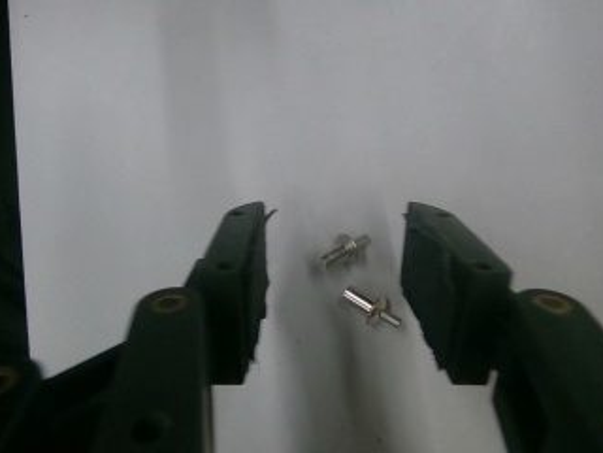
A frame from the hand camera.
closer to camera (the spot at column 515, row 416 vs the spot at column 27, row 240): the spot at column 515, row 416
